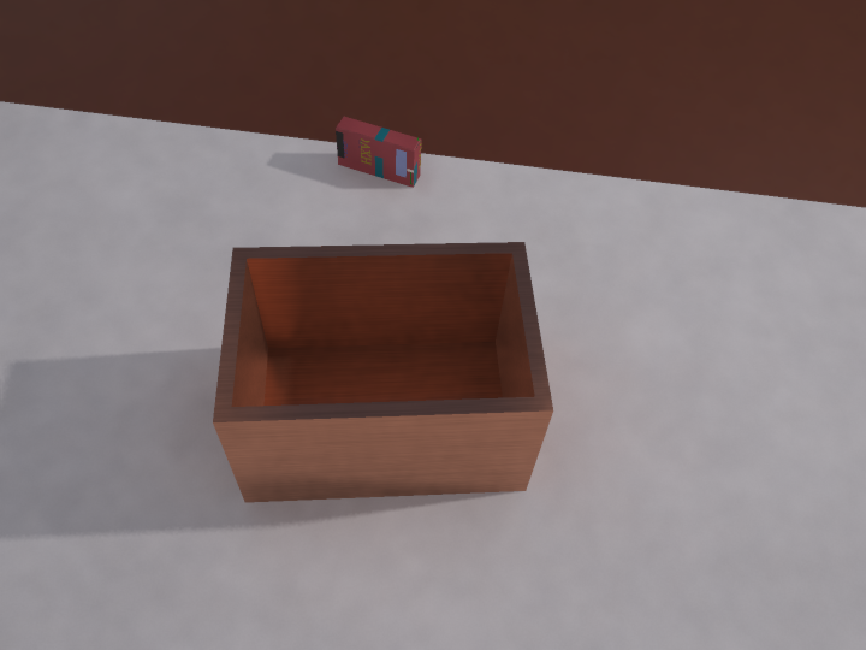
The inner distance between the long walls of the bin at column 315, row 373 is 8.6 cm.
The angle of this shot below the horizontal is 55 degrees.
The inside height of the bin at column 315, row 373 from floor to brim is 8.2 cm.
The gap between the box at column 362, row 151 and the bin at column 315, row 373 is 13.1 cm.
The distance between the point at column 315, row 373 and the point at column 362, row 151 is 17.6 cm.
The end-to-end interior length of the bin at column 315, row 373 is 13.6 cm.
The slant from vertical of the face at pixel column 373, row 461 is 0 degrees.
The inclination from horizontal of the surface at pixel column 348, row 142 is 90 degrees.
